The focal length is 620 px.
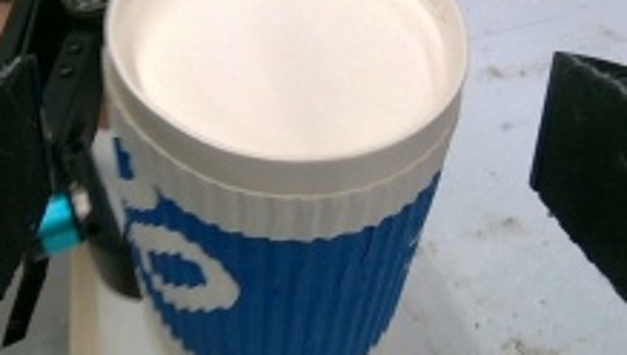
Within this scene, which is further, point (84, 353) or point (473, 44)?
point (473, 44)

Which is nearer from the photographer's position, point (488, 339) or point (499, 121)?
point (488, 339)

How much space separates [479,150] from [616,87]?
0.29m

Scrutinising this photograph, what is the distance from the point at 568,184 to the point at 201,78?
2.25 inches

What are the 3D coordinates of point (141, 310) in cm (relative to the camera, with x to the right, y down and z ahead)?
(-8.4, 6.4, 30.0)

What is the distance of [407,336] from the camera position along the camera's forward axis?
27.9 cm

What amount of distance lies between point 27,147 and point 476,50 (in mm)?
419

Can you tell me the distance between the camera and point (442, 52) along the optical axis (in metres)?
0.09

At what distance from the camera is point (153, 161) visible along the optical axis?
0.08m

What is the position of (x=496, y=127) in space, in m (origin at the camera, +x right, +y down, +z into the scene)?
(0.110, -0.031, 0.391)

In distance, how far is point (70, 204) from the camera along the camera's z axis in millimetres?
154

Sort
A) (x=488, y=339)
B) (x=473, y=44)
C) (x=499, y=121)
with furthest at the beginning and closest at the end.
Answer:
(x=473, y=44) > (x=499, y=121) > (x=488, y=339)

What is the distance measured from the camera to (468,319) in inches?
11.20

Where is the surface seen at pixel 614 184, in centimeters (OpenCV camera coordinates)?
(4.0, 0.1, 8.9)

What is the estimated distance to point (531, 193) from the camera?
343mm

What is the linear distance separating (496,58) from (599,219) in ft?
1.26

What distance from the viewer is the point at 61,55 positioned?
18.3cm

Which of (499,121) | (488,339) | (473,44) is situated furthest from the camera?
(473,44)

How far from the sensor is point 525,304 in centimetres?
28.8

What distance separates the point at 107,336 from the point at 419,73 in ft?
0.81

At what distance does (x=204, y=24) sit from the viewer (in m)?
0.09

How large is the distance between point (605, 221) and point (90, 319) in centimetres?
26.2
